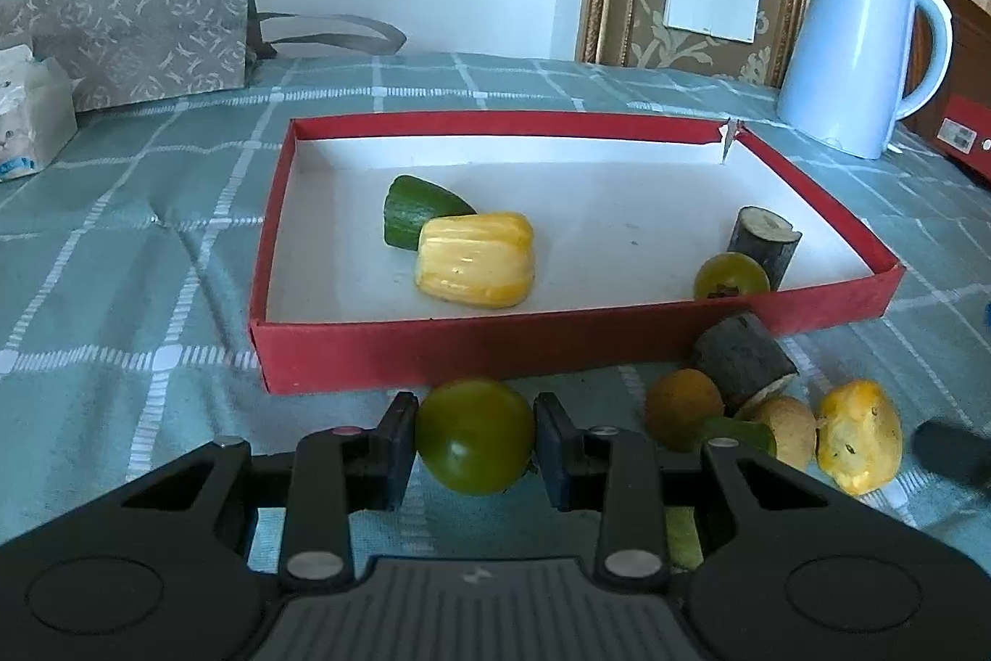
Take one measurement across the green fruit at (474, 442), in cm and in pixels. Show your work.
Physical span ~ 3.1 cm
Opposite edges: (472, 494), (477, 379)
Span in pixels = sqrt((477 - 472)**2 + (494 - 379)**2) = 115 px
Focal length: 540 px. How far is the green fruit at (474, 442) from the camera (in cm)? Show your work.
Distance from the camera = focal length * physical span / span in pixels = 540 * 3.1 / 115 = 14.6 cm
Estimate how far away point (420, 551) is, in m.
0.137
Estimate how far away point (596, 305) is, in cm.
23.6
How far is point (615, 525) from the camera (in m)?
0.069
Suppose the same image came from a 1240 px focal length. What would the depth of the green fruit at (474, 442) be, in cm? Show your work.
Distance from the camera = focal length * physical span / span in pixels = 1240 * 3.1 / 115 = 33.4 cm
